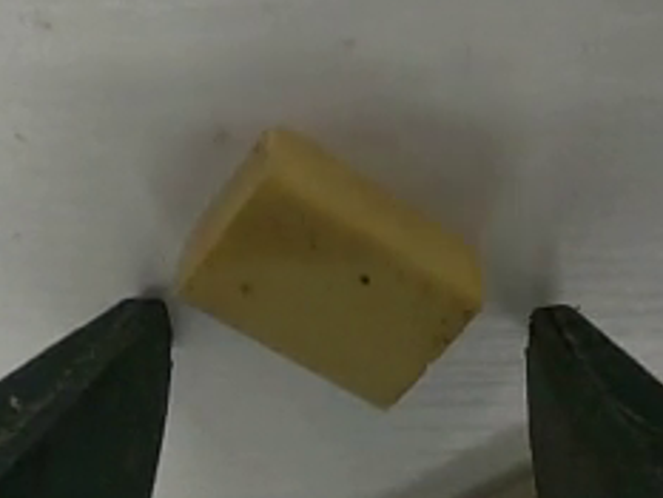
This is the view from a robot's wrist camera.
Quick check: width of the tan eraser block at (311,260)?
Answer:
2.3 centimetres
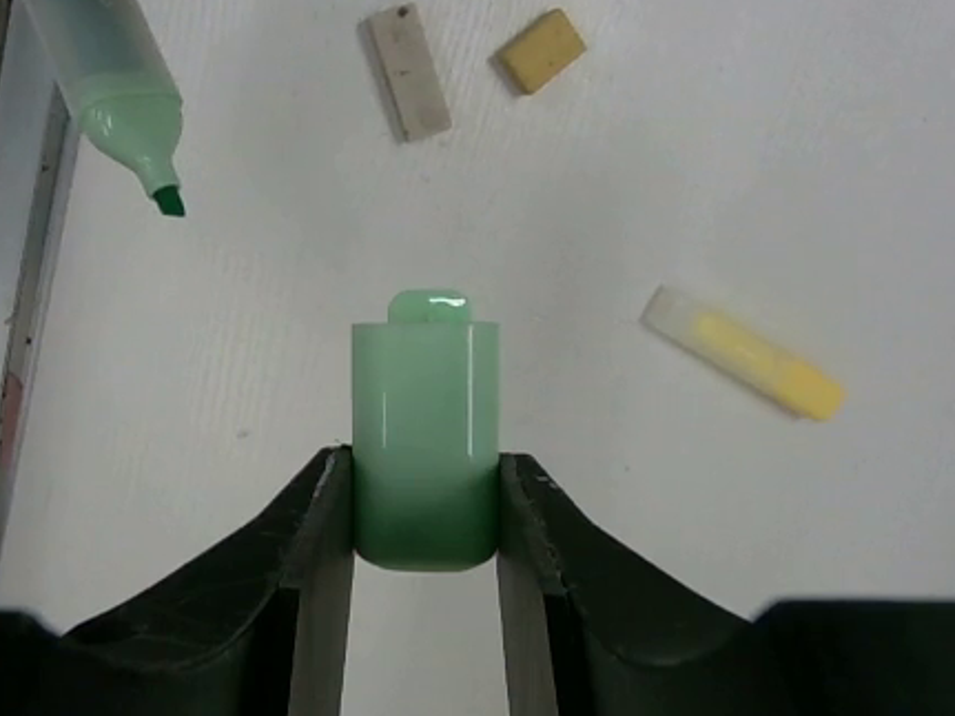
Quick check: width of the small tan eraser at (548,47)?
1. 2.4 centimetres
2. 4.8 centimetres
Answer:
1
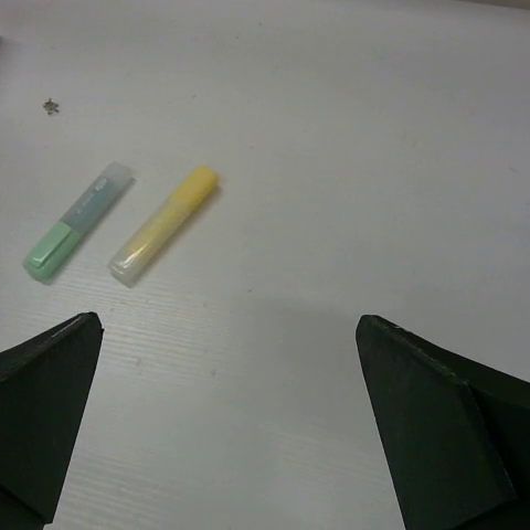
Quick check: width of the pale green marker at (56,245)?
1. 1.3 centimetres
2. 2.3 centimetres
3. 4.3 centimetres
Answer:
2
